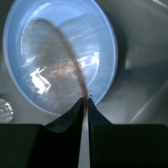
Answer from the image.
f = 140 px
Give the depth of the tan dish at pixel (54, 71) relative to the camera. Roughly is fine. Close to 0.24 m.
Estimate how far the tan dish at pixel (54, 71) lies from point (144, 102) in the physical scene. Roughly is fine. About 0.16 m, straight-line.
depth from camera for point (144, 102)
Roughly is fine. Roughly 0.21 m from the viewpoint.
Find the depth of point (80, 64). Roughly is fine. About 0.23 m.
How far does the camera sit from point (4, 22)? Roughly is fine. 0.28 m or so.
How far does point (143, 26) lie from the point of view of this shot? Roughly is fine. Its depth is about 0.19 m.
